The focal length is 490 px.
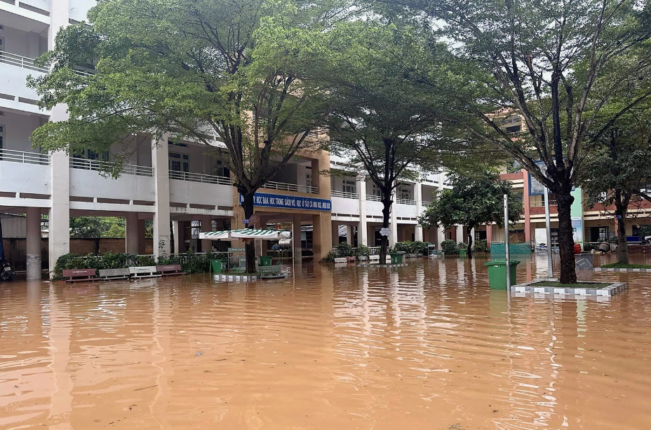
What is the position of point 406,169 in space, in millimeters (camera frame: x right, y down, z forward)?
(5317, -3015, 32281)

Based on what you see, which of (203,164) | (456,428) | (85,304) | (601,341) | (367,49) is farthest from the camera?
(203,164)

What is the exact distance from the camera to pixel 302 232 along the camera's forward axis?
48.1 metres

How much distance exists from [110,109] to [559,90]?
1625cm

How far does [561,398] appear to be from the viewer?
4.56m

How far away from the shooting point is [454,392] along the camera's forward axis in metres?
4.77

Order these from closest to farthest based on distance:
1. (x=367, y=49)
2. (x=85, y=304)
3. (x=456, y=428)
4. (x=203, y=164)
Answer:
(x=456, y=428)
(x=85, y=304)
(x=367, y=49)
(x=203, y=164)

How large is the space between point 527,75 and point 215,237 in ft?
41.6

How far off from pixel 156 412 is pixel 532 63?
1344cm

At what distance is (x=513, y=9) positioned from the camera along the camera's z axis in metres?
12.3

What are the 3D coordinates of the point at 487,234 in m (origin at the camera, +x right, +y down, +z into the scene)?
(16.85, 2.07, 51.03)

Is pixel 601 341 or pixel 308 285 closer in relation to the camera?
pixel 601 341

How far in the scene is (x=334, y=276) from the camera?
67.4 ft

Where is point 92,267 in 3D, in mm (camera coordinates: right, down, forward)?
(-9453, 2146, 19938)

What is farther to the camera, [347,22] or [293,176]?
[293,176]

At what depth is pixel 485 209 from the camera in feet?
108

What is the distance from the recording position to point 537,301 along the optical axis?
11.1m

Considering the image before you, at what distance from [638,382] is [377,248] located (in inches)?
1314

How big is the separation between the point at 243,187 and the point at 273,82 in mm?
4470

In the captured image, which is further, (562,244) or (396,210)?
(396,210)

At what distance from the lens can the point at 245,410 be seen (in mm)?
4426

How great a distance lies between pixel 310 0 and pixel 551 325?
12978 mm

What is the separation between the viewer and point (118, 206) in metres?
21.9
